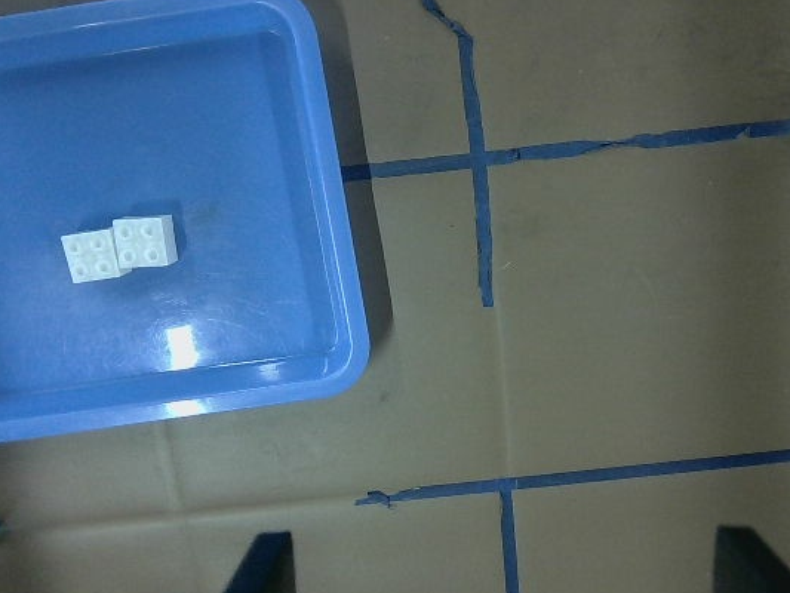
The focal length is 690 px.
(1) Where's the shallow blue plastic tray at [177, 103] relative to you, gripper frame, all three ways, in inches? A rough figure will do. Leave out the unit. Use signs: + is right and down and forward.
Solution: -7, -6, +12
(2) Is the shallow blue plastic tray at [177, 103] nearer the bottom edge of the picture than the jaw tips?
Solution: no
